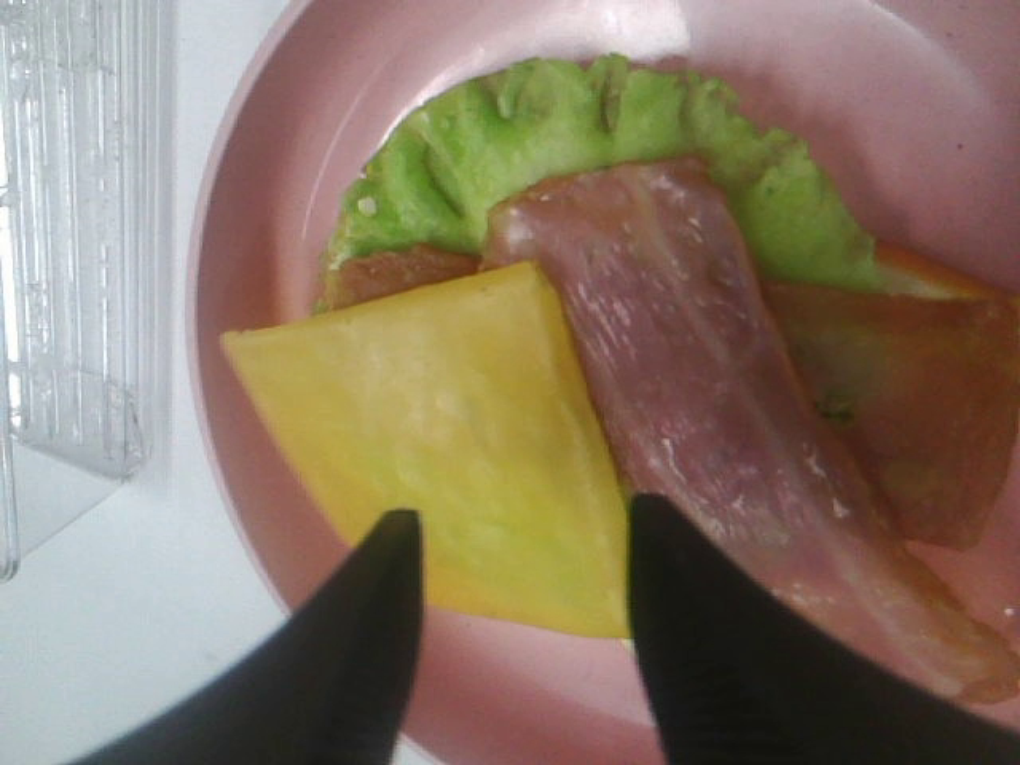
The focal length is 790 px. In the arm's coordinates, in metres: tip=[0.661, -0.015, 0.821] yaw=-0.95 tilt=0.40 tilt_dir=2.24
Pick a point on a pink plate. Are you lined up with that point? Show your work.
Pink plate: at (901, 88)
Spot straight below the gripper: (585, 447)
Offset right in the picture: about 0.045 m
Offset up in the picture: about 0.065 m
Picture right, in the arm's axes = (cos(yaw), sin(yaw)) = (cos(-0.95), sin(-0.95)) = (0.582, -0.813)
Picture up, in the arm's axes = (-sin(yaw), cos(yaw)) = (0.813, 0.582)
Move = offset right * picture right + offset up * picture up = 0.045 * (0.582, -0.813) + 0.065 * (0.813, 0.582) = (0.079, 0.001) m
Goal = tip + move = (0.661, -0.015) + (0.079, 0.001) = (0.740, -0.014) m
Distance to move = sqrt(0.079^2 + 0.001^2) = 0.079 m
Lined up (within 0.02 m)? 0.079 >= 0.02, so no
